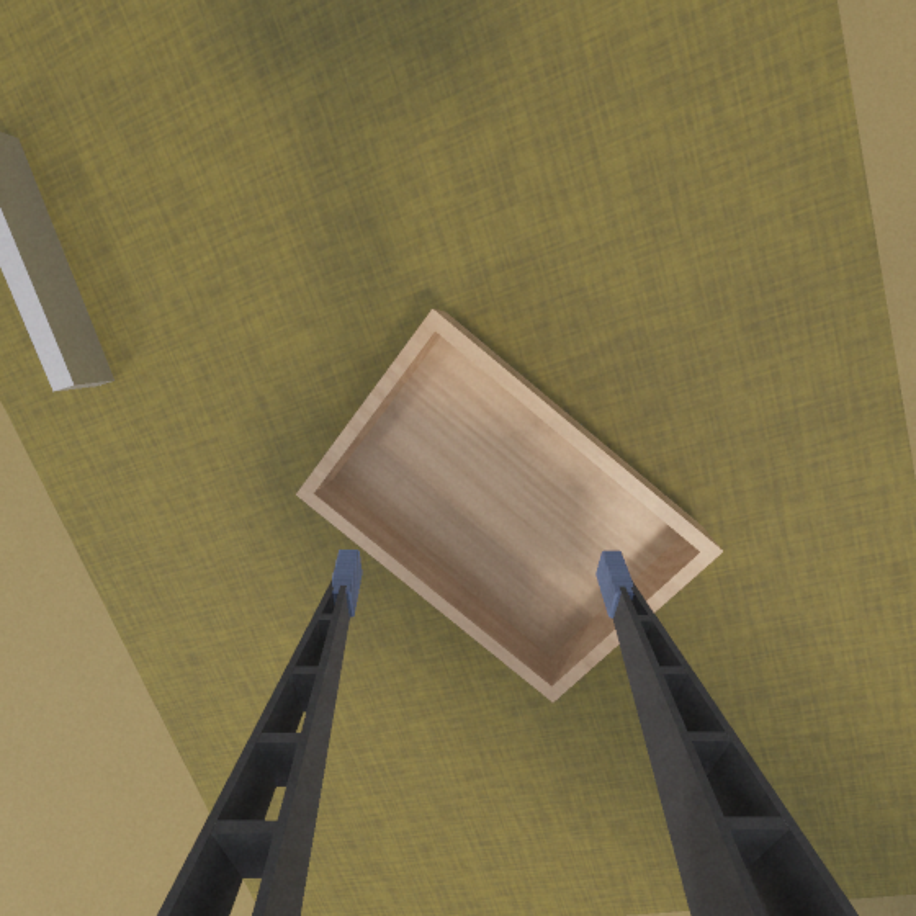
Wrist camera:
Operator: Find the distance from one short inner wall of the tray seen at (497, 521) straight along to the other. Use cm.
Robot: about 10.6 centimeters
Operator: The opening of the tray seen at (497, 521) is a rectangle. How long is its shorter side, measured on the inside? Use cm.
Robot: about 6.9 centimeters
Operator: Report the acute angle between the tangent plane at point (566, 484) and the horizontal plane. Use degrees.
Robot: about 0°
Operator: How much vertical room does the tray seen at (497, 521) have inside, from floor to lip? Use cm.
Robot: about 1.7 centimeters
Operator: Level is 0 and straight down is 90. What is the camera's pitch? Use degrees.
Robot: about 73°
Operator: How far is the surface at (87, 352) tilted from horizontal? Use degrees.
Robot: about 90°
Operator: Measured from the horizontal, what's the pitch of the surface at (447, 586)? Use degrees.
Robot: about 89°
